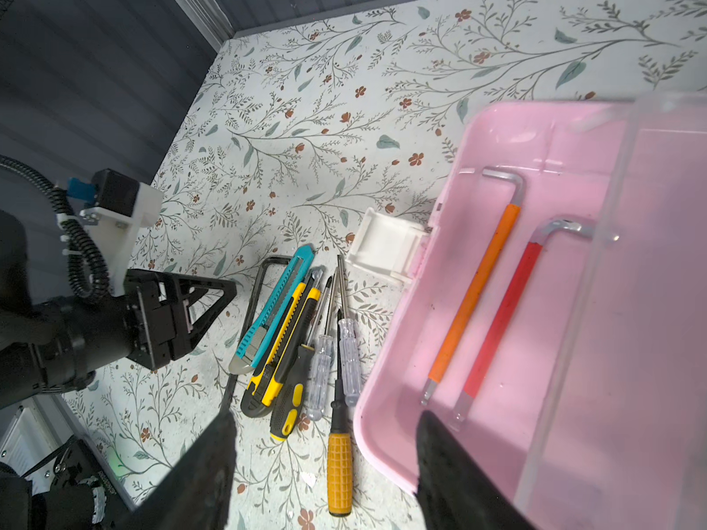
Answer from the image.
Checking the yellow-and-black utility knife located at <280, 353> against the orange-handled screwdriver located at <338, 473>, the one with less depth is the orange-handled screwdriver.
A string stretched from the orange-handled screwdriver located at <338, 473> to the black-and-yellow screwdriver located at <289, 403> would measure 7 centimeters.
Of pixel <74, 146> and the red-sleeved hex key located at <505, 316>, nearest the camera position is the red-sleeved hex key located at <505, 316>.
The black-and-yellow screwdriver located at <289, 403> is at a depth of 28 centimeters.
Measured in 3D, the distance from the yellow-and-black utility knife located at <280, 353> to the orange-sleeved hex key located at <473, 294> is 20 centimeters.
Seen from the camera, pixel <392, 387> lies at a depth of 25 centimeters.
Relative to the camera, the orange-sleeved hex key located at <473, 294> sits at a depth of 26 centimeters.
In this image, the depth of the pink box located at <514, 137> is roughly 26 centimeters.
